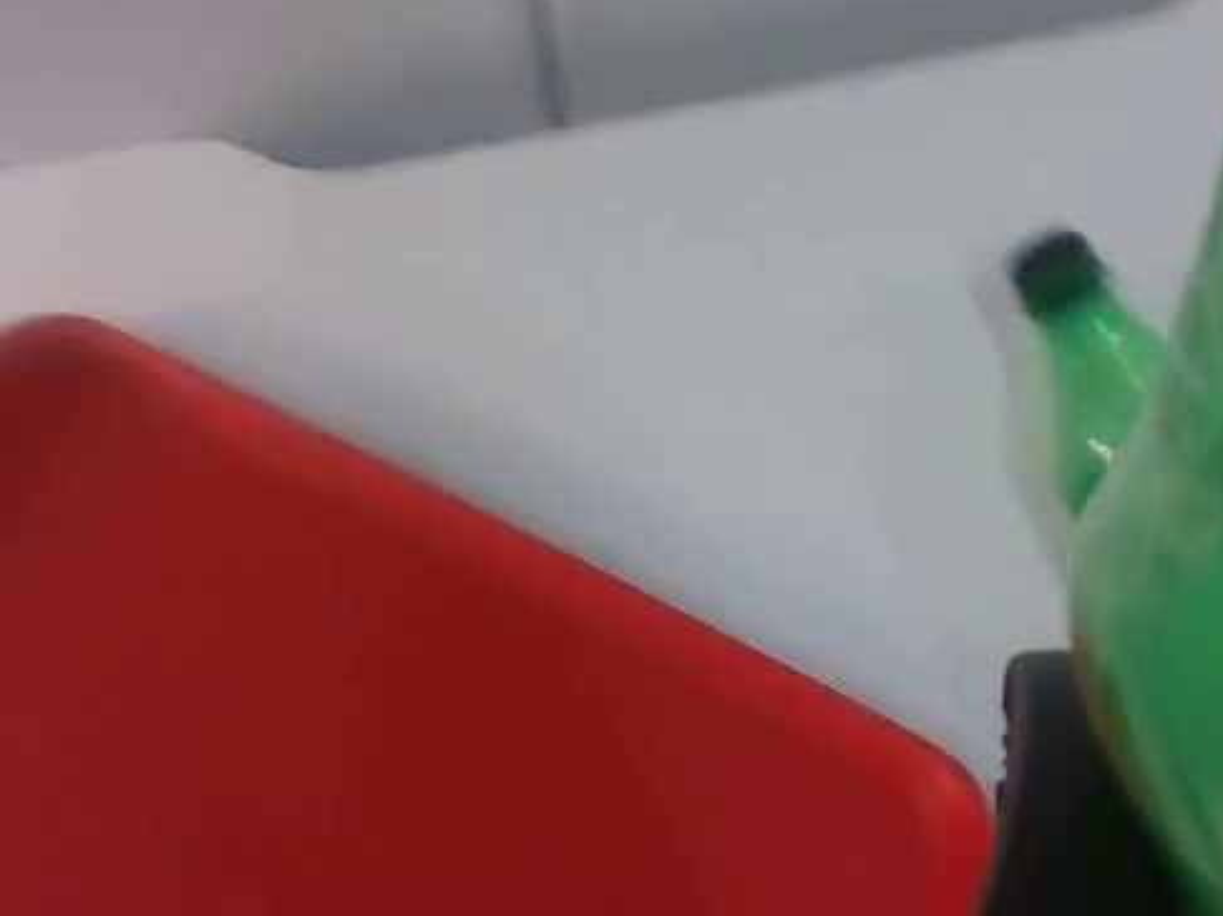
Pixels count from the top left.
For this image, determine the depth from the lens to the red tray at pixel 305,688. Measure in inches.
Maybe 17.6 inches.
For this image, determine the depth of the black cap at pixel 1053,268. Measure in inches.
Maybe 19.1 inches.
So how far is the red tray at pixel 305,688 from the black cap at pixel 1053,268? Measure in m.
Close to 0.256 metres.
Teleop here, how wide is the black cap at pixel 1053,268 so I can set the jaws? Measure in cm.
Roughly 2.6 centimetres.
